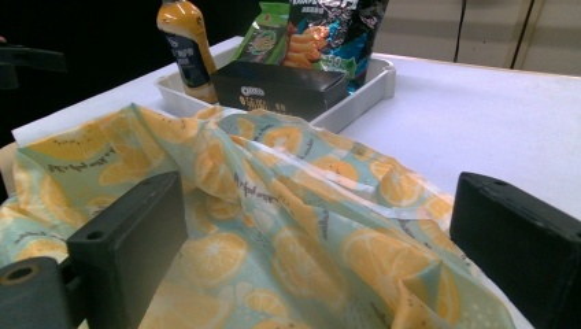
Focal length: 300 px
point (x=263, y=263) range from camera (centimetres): 20.1
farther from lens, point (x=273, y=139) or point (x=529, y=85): point (x=529, y=85)
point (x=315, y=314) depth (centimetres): 16.7
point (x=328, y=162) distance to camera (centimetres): 25.1
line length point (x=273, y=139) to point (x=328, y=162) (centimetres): 5.4
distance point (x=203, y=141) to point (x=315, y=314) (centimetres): 14.1
